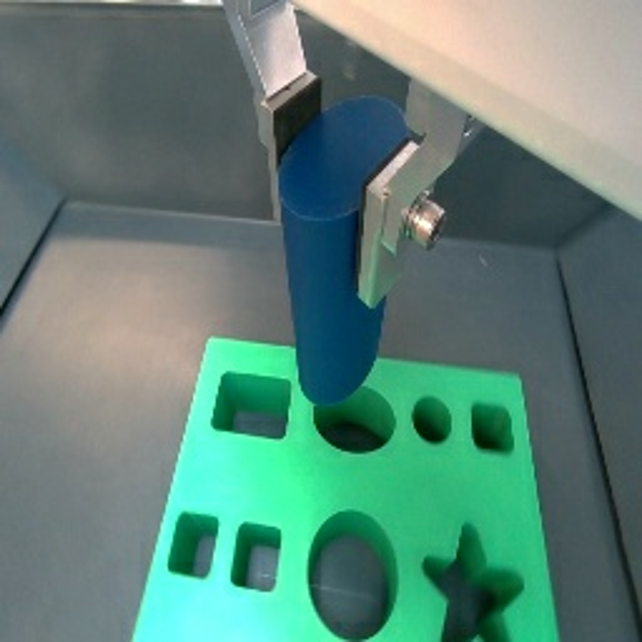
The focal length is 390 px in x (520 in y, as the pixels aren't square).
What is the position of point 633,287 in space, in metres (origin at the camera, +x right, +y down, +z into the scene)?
(0.251, -0.020, 0.304)

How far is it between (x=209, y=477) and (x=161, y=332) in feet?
0.495

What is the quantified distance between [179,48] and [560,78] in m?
0.324

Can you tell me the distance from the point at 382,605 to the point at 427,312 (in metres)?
0.194

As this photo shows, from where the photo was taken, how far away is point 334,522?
10.07 inches

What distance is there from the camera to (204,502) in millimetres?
248

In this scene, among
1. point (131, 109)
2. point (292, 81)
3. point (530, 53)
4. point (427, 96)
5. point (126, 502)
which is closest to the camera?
point (530, 53)

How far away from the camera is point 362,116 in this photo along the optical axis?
0.139 m

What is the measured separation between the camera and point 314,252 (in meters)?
0.127

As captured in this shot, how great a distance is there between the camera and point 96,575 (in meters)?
0.277

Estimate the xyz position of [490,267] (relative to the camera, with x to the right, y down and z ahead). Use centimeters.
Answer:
(17.7, -4.0, 39.1)

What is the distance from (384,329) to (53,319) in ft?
1.044

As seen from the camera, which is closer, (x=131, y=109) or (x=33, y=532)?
(x=33, y=532)

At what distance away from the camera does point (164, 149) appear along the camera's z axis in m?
0.383

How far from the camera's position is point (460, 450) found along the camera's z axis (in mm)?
259

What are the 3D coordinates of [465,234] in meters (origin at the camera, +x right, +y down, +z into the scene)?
(0.156, -0.067, 0.402)

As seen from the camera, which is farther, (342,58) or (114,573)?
(342,58)

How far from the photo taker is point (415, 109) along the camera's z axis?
0.332 feet

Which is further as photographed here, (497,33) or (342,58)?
(342,58)

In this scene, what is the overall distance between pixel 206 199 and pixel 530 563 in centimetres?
36.9

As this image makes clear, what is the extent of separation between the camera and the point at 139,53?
32.0 cm

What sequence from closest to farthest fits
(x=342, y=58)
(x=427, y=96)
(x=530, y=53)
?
(x=530, y=53) → (x=427, y=96) → (x=342, y=58)

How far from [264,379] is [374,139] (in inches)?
7.30
